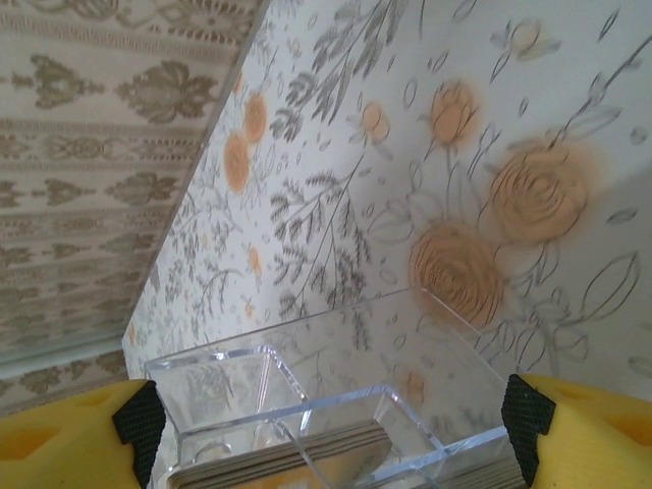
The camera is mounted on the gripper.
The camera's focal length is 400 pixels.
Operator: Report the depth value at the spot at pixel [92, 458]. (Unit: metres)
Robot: I'd say 0.068 m.
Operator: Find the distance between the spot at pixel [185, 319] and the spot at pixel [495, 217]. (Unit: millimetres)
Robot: About 372 mm, straight-line.
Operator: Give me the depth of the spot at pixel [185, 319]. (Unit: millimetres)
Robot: 422 mm, roughly.
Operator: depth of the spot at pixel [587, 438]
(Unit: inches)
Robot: 2.6 in from the camera.
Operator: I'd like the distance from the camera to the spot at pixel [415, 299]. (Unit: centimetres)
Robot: Around 15.5 cm.
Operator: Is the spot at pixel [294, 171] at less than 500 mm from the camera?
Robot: Yes
